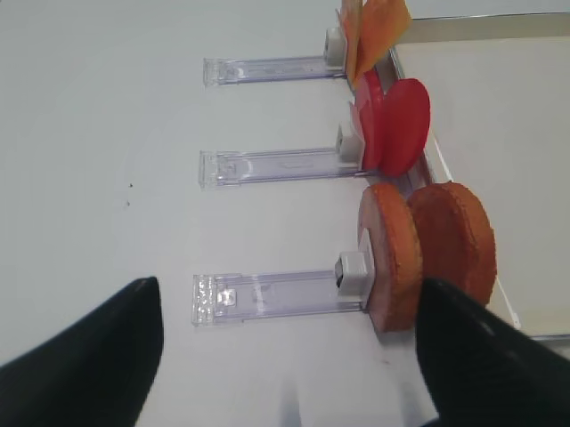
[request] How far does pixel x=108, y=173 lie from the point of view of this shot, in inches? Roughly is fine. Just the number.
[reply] 16
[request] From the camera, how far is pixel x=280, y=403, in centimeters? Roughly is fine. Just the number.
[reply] 29
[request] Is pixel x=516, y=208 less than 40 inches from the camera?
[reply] Yep.
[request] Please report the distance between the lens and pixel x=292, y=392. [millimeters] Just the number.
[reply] 295
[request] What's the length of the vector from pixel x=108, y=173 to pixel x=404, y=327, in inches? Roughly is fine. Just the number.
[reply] 11
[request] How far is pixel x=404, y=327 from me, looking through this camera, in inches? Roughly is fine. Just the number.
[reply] 11
